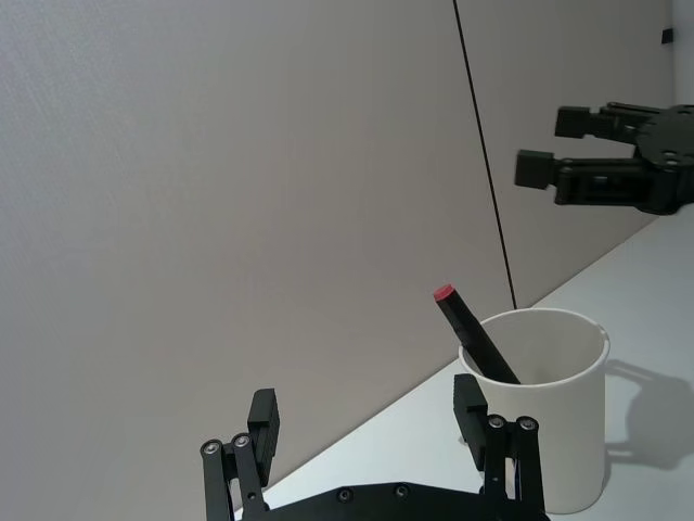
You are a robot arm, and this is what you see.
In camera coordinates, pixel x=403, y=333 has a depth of 43.0 cm.
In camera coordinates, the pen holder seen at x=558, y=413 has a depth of 23.4 cm.
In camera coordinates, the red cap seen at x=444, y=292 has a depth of 28.4 cm.
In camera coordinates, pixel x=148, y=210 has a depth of 30.2 cm.
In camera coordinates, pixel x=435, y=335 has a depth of 45.1 cm.
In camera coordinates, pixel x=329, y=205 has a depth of 37.4 cm.
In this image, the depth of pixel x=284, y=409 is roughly 37.3 cm.
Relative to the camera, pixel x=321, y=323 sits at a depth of 38.2 cm.
